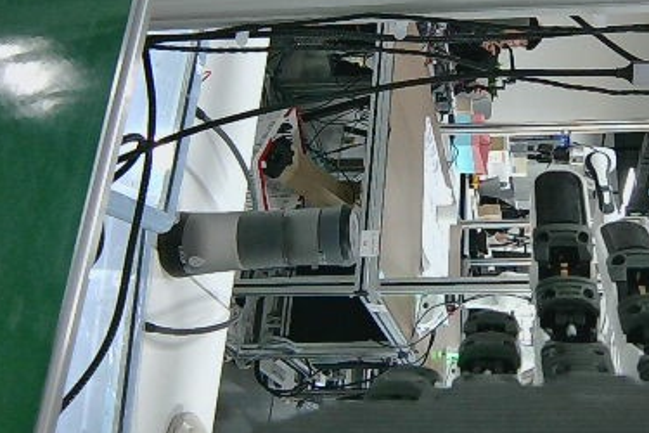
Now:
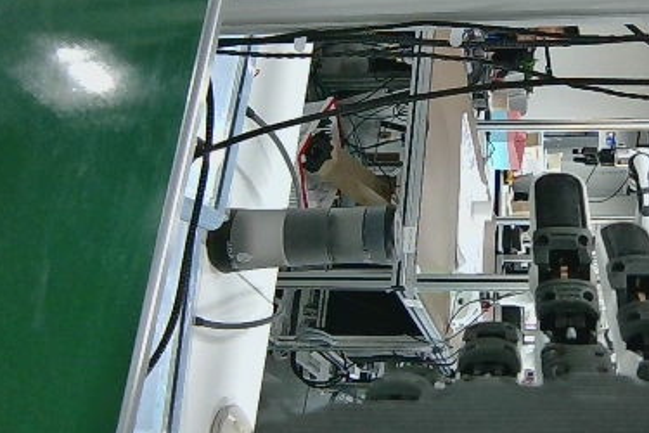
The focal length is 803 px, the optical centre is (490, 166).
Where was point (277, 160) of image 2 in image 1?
[232, 163]
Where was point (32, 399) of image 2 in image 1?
out of view
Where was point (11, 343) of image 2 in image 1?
out of view
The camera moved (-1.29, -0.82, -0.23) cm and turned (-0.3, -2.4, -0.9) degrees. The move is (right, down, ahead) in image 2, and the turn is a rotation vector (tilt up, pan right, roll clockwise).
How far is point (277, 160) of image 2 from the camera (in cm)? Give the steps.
Same point in image 1: (232, 163)
Lens distortion: small
Corrected for the turn = (232, 163) rotated by (0.3, 2.4, 0.9) degrees = (269, 155)
Parallax in x = 269 − 277 = -8 px, too small to triangulate
Depth ≈ 118.6 cm
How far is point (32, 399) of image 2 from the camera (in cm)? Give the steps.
Same point in image 1: out of view, so can't triangulate
Depth ≈ 22.8 cm
